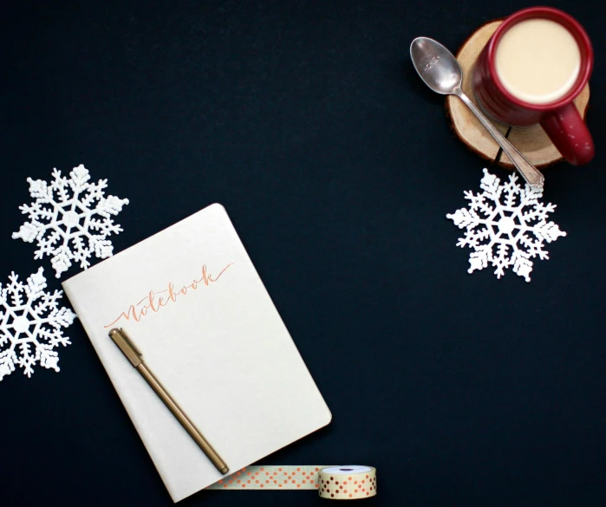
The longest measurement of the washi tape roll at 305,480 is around 13.8 centimetres.
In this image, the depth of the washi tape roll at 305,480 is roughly 80.7 centimetres.
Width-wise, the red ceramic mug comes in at 12.5 centimetres.
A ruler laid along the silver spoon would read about 16.1 centimetres.
